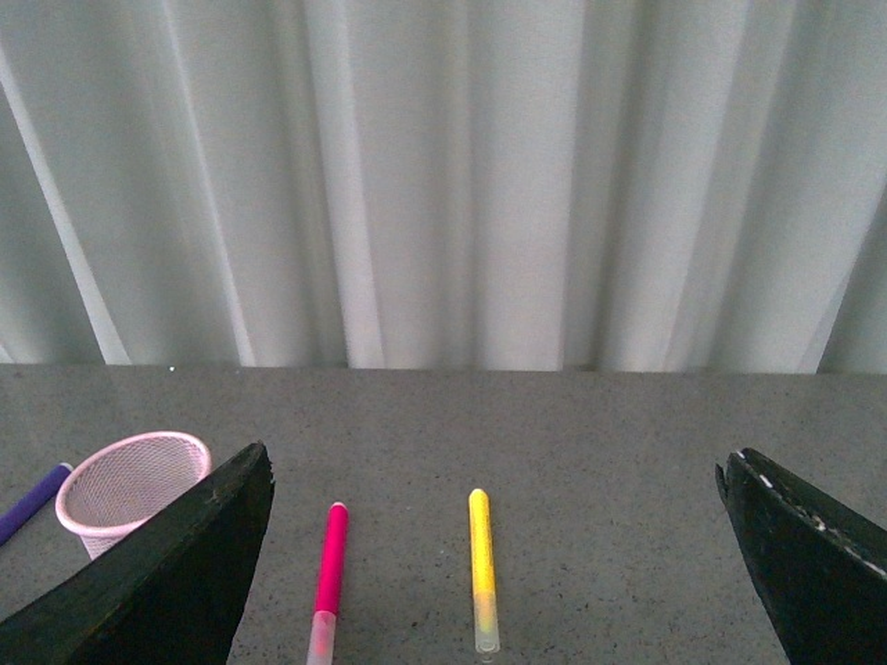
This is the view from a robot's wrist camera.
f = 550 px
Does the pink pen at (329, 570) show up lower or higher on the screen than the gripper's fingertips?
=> The pink pen at (329, 570) is lower in the picture.
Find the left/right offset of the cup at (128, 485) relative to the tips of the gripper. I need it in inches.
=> Around 8.5 in to the left.
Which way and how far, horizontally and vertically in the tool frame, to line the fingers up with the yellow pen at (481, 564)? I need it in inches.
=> It's 0.7 in to the right and 10.7 in down in the gripper's frame.
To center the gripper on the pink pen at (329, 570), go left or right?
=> Pretty sure it's left.
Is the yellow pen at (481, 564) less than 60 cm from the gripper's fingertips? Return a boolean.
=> True
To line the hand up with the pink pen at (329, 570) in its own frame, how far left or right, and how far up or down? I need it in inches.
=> To line the gripper up with the pink pen at (329, 570) in its own frame, it should move 3.6 in to the left and 10.9 in down.
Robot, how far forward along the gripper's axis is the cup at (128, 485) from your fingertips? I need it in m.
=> It's 0.186 m.
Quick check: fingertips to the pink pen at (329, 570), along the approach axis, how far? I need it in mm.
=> The pink pen at (329, 570) is 186 mm ahead.
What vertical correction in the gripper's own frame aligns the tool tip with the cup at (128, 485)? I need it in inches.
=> In the end effector's frame, the vertical correction needed to align with the cup at (128, 485) is 7.6 in down.
